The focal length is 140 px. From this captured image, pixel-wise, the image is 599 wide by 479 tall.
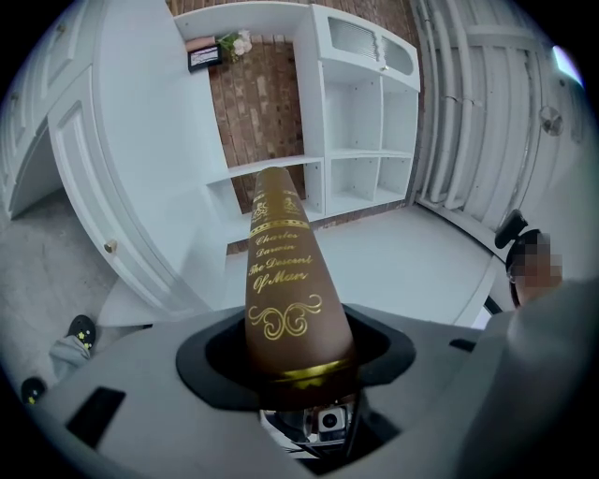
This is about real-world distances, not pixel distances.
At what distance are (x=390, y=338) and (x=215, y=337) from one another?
86 mm

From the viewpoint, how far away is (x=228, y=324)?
0.070 metres

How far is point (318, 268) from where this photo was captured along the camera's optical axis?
91 mm

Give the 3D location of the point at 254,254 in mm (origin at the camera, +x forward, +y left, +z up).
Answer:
(98, 31, -11)

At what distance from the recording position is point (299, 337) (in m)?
0.061

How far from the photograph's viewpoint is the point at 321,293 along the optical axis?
0.078 metres

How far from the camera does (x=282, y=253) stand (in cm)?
9.2

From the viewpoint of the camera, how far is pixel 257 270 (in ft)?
0.292

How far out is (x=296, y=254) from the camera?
92 millimetres

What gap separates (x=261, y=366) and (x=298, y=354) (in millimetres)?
22

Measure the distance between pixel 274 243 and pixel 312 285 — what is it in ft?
0.125

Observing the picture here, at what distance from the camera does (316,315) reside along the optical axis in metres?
0.069

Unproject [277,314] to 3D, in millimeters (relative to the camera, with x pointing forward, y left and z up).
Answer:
(69, 10, -40)

